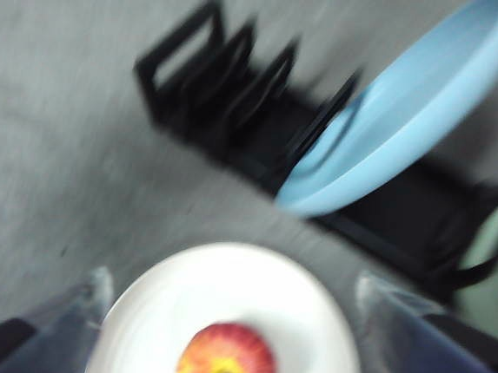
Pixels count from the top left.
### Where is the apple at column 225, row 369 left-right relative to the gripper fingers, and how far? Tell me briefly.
About 0.7 centimeters left, I think.

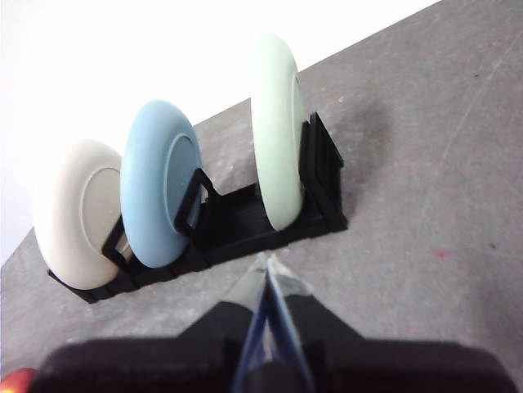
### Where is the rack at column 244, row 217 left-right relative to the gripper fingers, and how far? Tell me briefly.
About 3.0 centimeters left, I think.

